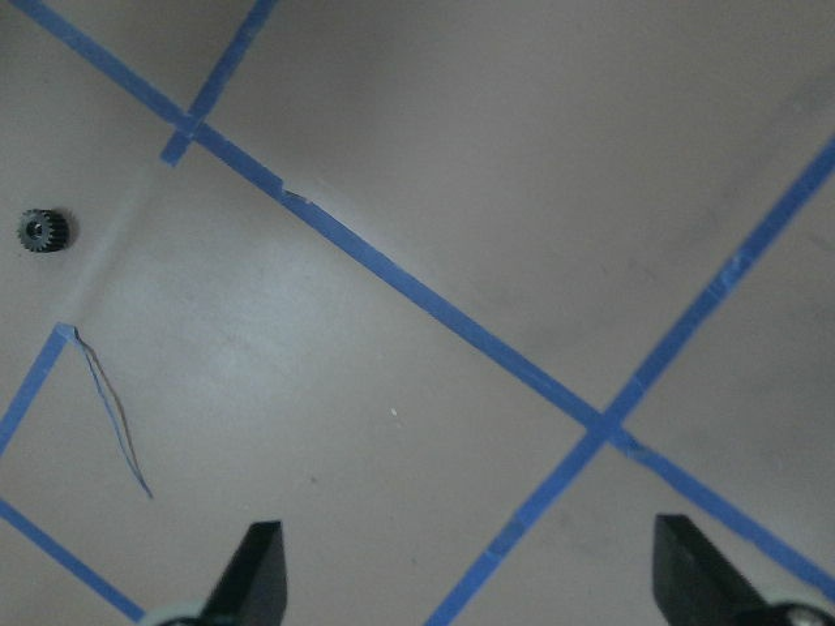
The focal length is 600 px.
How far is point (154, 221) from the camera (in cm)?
30.1
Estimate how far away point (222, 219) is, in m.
0.29
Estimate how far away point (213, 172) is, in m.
0.29
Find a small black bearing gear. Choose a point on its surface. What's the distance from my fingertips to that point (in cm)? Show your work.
Where the fingertips would meet: at (466, 535), depth ~ 16.0 cm
Small black bearing gear: at (45, 228), depth ~ 30.2 cm
Forward = object depth - fingertip depth = 30.2 - 16.0 = 14.2 cm
Right of the fingertips ~ -20.2 cm
Down from the fingertips ~ -10.0 cm
Distance = sqrt(forward**2 + right**2 + down**2) = sqrt(14.2**2 + (-20.2)**2 + (-10.0)**2) = 26.6 cm
